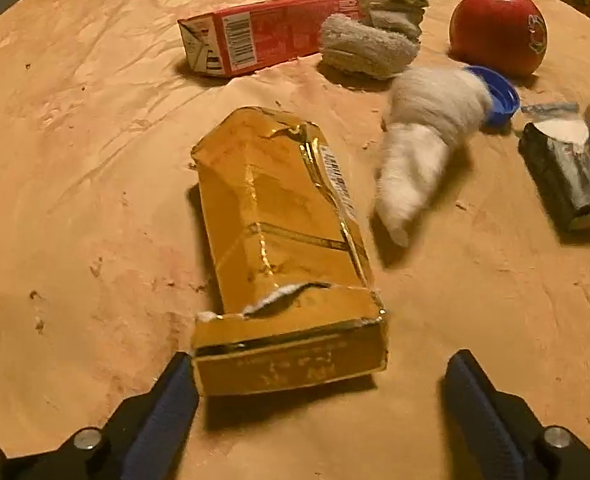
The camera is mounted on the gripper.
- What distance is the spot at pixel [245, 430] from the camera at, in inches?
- 3.7 in or so.
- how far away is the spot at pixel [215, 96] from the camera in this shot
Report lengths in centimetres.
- The camera is 19.1 cm from the spot at pixel [215, 96].
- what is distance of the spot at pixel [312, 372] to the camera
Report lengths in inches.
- Around 3.7 in.
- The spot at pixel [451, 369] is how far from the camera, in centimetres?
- 10.0 cm or so.
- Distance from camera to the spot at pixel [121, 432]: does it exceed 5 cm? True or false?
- True.
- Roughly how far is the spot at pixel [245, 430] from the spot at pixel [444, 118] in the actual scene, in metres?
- Roughly 0.119 m.
